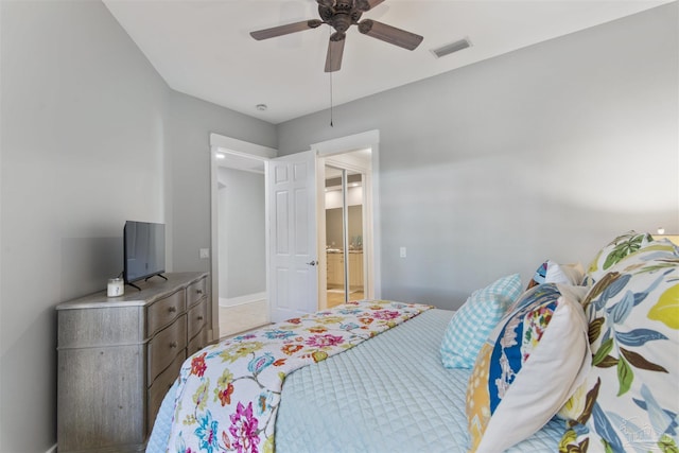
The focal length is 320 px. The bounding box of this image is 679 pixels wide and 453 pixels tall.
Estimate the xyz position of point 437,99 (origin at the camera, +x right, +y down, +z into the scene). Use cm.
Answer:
(100, -130, 322)

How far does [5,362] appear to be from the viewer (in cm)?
145

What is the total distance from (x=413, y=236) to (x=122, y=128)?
276 cm

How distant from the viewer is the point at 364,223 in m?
5.29

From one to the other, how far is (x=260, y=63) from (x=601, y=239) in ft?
10.6

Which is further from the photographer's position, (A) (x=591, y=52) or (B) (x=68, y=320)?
(A) (x=591, y=52)

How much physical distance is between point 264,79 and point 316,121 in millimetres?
1033

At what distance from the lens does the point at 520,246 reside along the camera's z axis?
9.04 feet

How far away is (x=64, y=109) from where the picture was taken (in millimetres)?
1856

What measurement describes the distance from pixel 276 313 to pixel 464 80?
3.58 metres

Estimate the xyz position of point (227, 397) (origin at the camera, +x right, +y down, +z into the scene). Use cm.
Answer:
(-42, 64, 118)

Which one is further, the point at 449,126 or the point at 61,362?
the point at 449,126

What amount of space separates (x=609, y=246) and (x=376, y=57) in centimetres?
242

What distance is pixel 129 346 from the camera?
179 centimetres

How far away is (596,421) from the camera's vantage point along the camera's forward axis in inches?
27.0

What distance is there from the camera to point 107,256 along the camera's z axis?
227cm

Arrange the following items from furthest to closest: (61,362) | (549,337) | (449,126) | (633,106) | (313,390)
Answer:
(449,126)
(633,106)
(61,362)
(313,390)
(549,337)

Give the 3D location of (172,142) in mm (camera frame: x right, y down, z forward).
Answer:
(-1825, -915, 3443)

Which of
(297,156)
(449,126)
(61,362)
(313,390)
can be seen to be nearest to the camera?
(313,390)

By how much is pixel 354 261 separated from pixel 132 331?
14.6 ft

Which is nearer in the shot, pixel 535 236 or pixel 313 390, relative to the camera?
pixel 313 390

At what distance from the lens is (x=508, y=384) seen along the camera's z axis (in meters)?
0.79

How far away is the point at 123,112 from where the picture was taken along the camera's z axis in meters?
2.48
